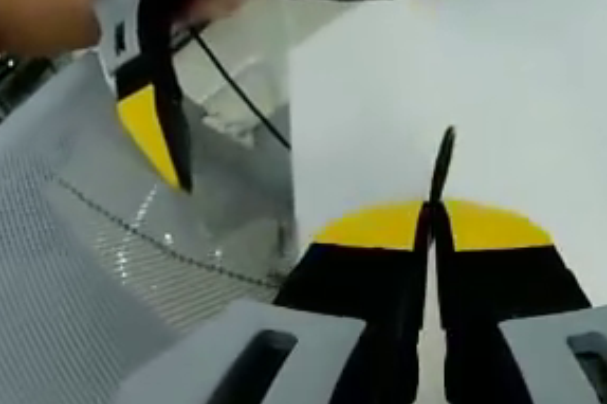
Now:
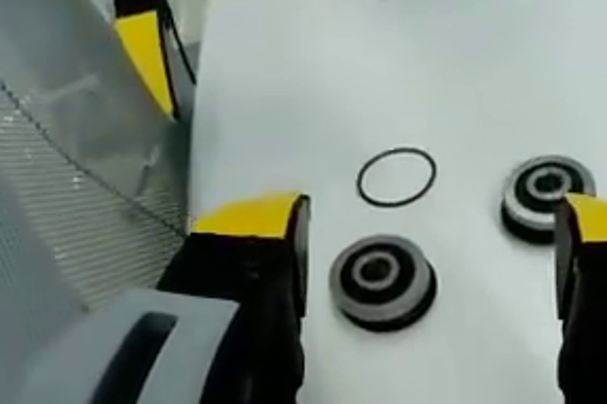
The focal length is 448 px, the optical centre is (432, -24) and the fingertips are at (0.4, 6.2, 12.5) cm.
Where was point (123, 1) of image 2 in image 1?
[124, 83]
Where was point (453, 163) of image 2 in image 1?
[566, 174]
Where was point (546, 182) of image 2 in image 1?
out of view
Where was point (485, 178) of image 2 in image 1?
out of view
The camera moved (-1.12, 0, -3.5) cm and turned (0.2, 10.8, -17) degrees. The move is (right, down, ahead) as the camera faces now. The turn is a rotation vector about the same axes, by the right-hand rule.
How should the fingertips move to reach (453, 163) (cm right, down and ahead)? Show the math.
Same point in image 1: (566, 174)
Lens distortion: too large to triangulate
Estimated depth ~ 22.7 cm
Right of the camera ~ 1.1 cm
Down from the camera ~ 10.1 cm
From the fingertips = (right, down, depth) - fingertips = (1.1, 10.1, 22.7) - (0.4, 6.2, 12.5) = (0.7, 3.9, 10.2) cm
Between the fingers? no
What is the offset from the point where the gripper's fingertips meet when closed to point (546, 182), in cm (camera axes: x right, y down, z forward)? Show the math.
Same point in image 1: out of view, so can't triangulate
Estimated depth ~ 18.0 cm
Right of the camera ~ 5.1 cm
Down from the camera ~ 9.2 cm
From the fingertips = (right, down, depth) - fingertips = (5.1, 9.2, 18.0) - (0.4, 6.2, 12.5) = (4.7, 3.0, 5.5) cm
Between the fingers? no
